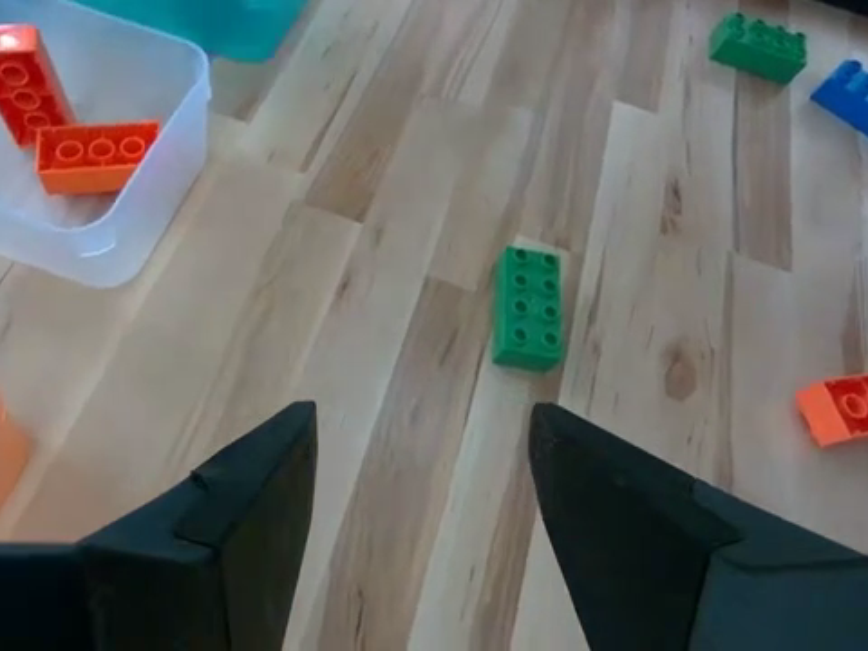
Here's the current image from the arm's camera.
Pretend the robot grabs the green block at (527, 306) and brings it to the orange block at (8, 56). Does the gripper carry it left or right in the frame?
left
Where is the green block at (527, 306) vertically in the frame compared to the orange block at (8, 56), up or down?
down
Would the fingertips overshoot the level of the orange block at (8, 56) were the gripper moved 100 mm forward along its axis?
nope
